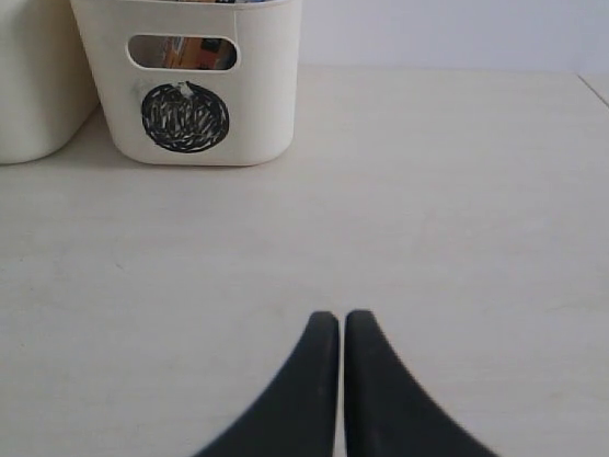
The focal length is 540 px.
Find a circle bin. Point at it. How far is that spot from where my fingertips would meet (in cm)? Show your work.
Where the fingertips would meet: pixel (345, 346), depth ≈ 12.0 cm
Circle bin: pixel (273, 94), depth ≈ 44.2 cm
Forward = object depth − fingertip depth = 44.2 − 12.0 = 32.2 cm
Right of the fingertips ≈ -6.1 cm
Down from the fingertips ≈ -12.1 cm
Total distance = √(forward² + right² + down²) = √(32.2² + (-6.1)² + (-12.1)²) = 34.9 cm
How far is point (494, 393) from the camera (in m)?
0.308
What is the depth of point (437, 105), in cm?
60.8
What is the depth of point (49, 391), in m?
0.292
